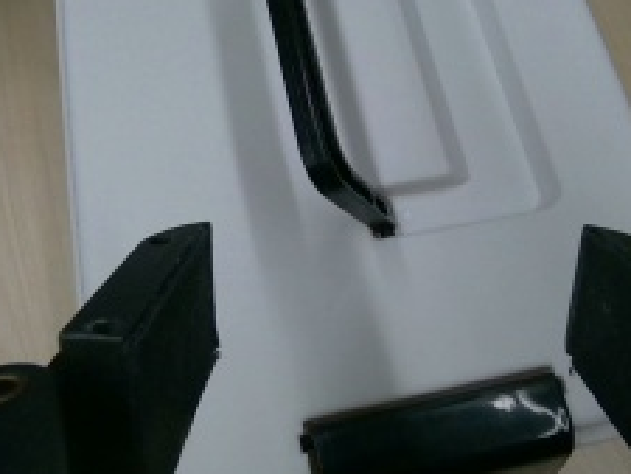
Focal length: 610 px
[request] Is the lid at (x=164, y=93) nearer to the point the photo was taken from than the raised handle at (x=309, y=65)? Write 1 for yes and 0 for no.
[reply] 0
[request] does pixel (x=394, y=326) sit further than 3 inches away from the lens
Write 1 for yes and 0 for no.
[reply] 1
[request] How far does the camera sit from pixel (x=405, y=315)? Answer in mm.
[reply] Around 168 millimetres
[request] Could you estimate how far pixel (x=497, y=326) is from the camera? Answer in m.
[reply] Around 0.168 metres
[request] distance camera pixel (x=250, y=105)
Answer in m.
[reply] Around 0.188 metres
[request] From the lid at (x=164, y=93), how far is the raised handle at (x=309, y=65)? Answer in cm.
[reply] Around 6.1 centimetres
